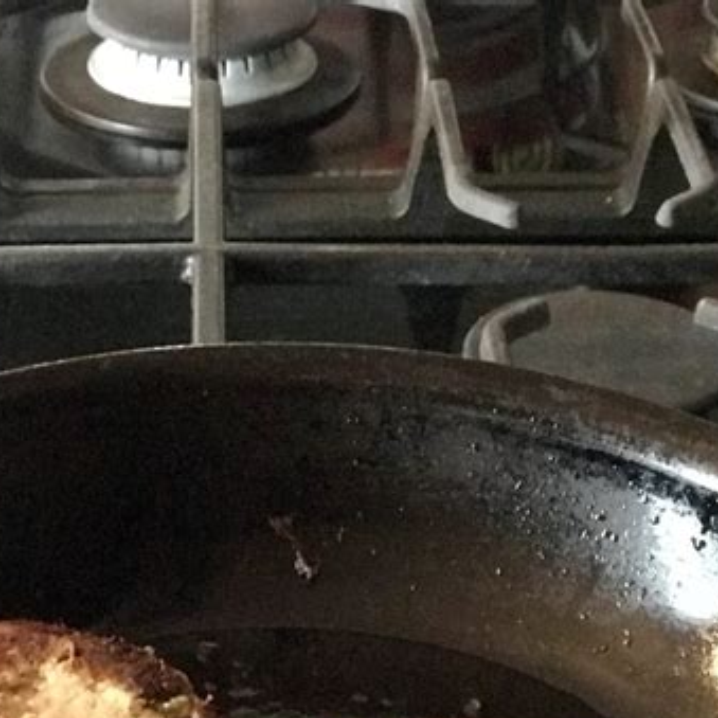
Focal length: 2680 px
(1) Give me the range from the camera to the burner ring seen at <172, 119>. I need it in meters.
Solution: It's 0.724 meters away.
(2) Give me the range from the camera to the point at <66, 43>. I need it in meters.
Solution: It's 0.771 meters away.
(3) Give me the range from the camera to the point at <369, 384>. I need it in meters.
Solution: It's 0.560 meters away.
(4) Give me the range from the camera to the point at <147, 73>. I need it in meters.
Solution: It's 0.739 meters away.
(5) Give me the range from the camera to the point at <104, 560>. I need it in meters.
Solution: It's 0.578 meters away.
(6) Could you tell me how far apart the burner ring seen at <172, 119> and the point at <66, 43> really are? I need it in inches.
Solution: Roughly 2.5 inches in a straight line.
